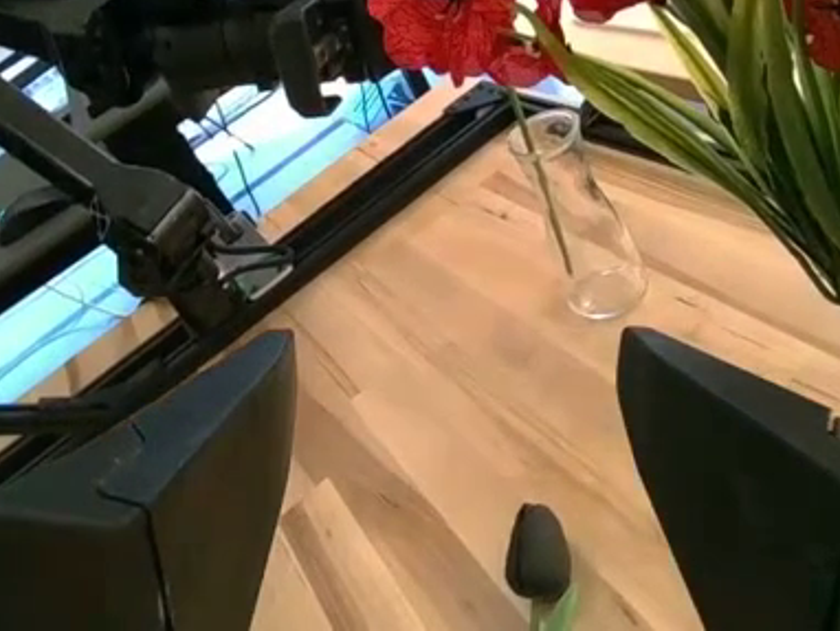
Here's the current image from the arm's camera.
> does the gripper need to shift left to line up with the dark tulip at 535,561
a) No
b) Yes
a
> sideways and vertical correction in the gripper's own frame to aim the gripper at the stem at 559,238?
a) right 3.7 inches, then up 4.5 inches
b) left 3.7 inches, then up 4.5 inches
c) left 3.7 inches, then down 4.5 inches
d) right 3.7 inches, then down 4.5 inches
d
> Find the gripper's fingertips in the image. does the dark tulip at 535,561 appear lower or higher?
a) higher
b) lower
b
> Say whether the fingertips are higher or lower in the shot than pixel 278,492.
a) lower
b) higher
b
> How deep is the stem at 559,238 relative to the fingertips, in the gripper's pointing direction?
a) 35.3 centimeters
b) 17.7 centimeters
a
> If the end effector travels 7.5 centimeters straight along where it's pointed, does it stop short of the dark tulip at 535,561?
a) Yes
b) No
a
